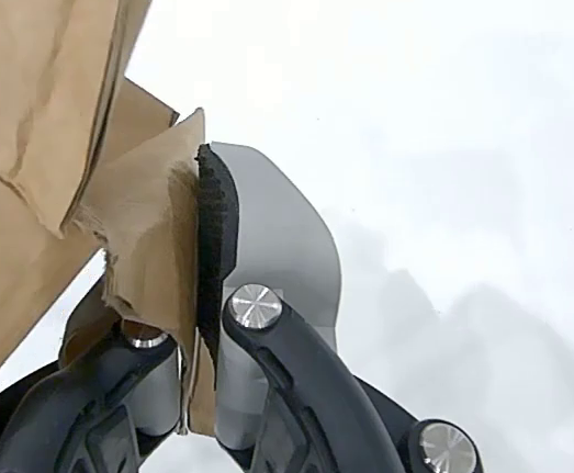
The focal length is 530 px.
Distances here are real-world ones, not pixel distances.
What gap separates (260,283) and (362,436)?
3.4 cm

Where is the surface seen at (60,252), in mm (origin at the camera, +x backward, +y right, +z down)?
(-66, -30, 3)

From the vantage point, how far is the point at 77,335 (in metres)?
0.089

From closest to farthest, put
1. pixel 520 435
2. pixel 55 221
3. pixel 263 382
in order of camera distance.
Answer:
pixel 55 221 < pixel 263 382 < pixel 520 435

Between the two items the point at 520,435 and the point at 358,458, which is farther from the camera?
the point at 520,435

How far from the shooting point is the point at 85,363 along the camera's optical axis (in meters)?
0.081

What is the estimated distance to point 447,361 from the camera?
0.230m

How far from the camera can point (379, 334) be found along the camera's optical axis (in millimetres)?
245

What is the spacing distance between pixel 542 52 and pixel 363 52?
8.9 centimetres

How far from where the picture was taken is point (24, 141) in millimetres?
62

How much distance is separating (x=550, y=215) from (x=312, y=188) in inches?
4.37

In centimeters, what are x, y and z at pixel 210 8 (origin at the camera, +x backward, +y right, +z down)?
(-35.3, -6.0, -15.9)

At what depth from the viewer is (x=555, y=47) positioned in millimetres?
240

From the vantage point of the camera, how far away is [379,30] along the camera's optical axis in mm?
285

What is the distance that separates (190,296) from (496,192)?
0.175 m

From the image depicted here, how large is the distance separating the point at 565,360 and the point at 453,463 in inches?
6.24

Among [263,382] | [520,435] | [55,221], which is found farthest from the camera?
[520,435]

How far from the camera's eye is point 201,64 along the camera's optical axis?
0.342 meters

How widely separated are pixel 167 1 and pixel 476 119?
25.4cm

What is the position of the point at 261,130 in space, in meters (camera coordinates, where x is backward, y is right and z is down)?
(-0.304, -0.021, -0.060)

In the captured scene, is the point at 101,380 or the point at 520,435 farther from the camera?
the point at 520,435

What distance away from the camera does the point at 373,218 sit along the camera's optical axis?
260mm
